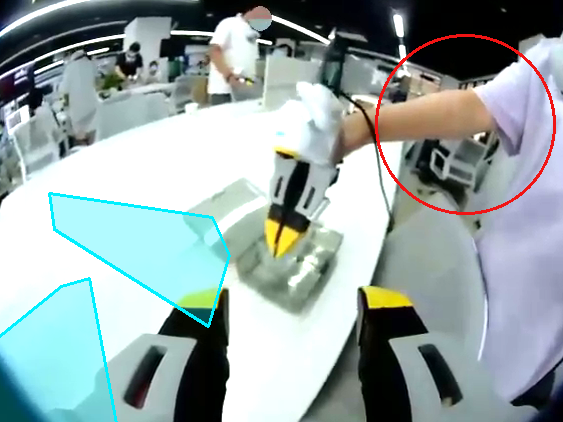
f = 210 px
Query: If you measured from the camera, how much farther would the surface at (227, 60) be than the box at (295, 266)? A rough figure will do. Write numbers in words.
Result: one hundred centimetres
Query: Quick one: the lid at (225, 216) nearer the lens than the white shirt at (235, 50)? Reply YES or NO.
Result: YES
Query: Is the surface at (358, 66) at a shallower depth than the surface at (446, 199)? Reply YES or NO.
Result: NO
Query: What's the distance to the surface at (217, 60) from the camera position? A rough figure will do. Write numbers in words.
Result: one hundred twenty centimetres
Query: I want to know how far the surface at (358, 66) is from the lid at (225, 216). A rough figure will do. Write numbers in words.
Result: five hundred seventy-five centimetres
